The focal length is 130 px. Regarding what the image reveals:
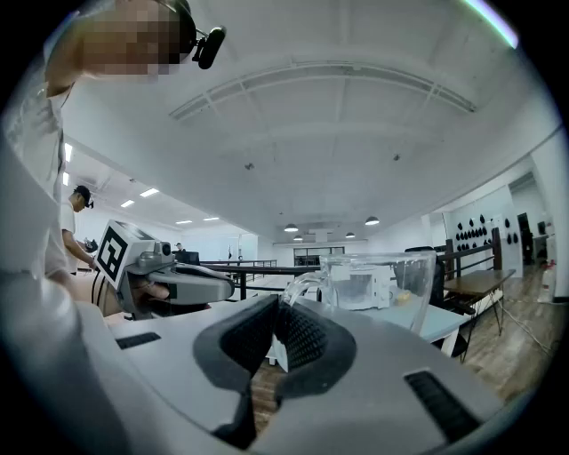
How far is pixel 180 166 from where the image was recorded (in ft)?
6.756

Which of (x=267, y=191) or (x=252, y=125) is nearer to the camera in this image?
(x=252, y=125)

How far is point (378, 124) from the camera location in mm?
2104

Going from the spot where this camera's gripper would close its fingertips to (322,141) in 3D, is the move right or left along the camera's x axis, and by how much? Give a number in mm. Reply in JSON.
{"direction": "right", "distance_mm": 890}

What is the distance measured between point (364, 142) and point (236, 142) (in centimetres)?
297.6

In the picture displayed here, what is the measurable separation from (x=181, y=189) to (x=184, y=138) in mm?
1002

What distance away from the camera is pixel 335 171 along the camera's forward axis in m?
3.742

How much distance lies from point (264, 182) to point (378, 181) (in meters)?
3.834

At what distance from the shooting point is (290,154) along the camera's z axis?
311.1cm

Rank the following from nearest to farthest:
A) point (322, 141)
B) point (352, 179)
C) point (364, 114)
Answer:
1. point (364, 114)
2. point (322, 141)
3. point (352, 179)

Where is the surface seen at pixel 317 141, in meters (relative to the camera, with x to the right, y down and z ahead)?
(0.778, -1.997, 2.777)

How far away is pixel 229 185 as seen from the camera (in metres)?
3.341

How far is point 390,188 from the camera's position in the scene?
4140 millimetres

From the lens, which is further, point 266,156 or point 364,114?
point 266,156

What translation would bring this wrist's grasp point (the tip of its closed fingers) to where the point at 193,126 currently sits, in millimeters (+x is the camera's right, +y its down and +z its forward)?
(-1724, -1966, 1792)

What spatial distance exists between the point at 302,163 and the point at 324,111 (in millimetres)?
1510

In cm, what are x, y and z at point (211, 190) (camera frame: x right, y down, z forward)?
(-173.4, -86.5, 288.7)

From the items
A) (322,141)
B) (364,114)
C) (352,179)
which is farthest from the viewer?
(352,179)

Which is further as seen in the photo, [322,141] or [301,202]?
[301,202]

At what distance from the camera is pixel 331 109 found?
199.1 cm

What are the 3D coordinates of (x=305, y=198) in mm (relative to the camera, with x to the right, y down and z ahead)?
(802, -1097, 5048)

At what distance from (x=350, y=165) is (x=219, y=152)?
3.484 meters

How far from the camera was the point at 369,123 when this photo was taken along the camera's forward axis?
2.107 meters

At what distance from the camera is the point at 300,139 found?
2733 millimetres

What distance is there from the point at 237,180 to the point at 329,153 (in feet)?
8.376

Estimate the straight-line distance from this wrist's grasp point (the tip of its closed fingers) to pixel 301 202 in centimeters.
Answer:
526.3
